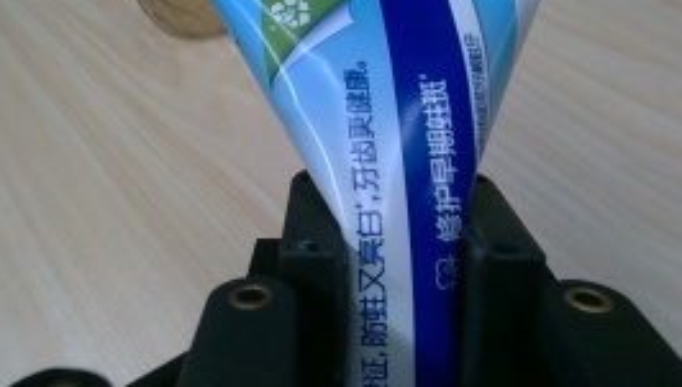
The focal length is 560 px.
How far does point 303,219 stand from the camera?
84 mm

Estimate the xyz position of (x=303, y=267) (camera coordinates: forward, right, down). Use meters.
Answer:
(0.075, -0.005, 0.010)

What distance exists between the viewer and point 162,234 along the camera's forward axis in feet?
0.718

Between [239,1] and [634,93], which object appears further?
[634,93]

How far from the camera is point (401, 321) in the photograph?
0.269ft

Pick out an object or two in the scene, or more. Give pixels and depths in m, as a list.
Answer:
- tube (406, 178): 0.080 m

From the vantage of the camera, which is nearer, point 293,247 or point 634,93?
point 293,247

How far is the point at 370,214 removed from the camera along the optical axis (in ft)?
0.263

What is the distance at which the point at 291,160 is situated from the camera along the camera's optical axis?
0.733 feet

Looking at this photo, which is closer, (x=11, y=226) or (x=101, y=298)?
(x=101, y=298)

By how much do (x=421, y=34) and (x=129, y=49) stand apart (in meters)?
0.226

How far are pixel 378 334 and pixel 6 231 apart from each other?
21.1 cm

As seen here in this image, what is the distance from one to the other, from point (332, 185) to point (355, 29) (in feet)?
0.076

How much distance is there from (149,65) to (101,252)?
9.4 centimetres

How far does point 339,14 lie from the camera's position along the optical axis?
0.265 feet

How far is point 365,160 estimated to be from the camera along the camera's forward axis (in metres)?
0.080

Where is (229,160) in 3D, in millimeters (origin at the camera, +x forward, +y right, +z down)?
(229, -46, -14)

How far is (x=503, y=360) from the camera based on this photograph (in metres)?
0.078
